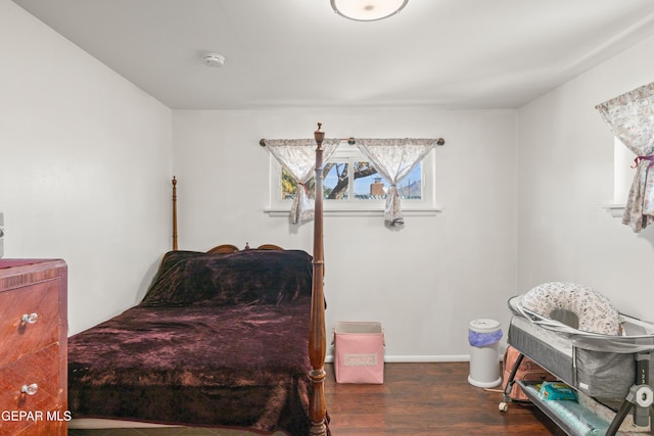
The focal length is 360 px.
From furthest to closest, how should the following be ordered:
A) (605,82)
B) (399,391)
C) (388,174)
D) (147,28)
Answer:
(388,174), (399,391), (605,82), (147,28)

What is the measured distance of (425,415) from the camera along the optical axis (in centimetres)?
250

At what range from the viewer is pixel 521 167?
3395mm

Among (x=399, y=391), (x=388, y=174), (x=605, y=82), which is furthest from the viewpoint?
(x=388, y=174)

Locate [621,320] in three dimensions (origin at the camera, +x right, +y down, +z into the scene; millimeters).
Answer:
(1686, 584, 2086)

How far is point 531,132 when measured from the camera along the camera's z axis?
10.5ft

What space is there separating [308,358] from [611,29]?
2.34 m

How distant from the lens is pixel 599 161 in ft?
7.96

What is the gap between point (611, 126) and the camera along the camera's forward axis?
2.17 m

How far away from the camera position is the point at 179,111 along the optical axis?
11.5 feet

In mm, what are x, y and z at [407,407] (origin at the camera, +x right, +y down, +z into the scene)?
(570, 1351, 2592)

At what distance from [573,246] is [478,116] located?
1.45m

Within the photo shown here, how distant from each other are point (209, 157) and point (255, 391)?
2.45 m

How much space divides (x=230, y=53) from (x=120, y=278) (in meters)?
1.80

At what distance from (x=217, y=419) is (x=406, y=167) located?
2543 millimetres

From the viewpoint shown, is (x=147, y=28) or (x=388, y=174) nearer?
(x=147, y=28)

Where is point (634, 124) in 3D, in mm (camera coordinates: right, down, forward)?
(1728, -529, 2053)

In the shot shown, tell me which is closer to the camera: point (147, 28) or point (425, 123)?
point (147, 28)

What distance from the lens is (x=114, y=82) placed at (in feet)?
8.46

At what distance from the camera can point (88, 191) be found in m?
2.31

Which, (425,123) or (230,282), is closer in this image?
(230,282)

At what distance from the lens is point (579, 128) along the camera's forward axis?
2.60 meters

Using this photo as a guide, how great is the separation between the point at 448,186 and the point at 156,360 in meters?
2.81
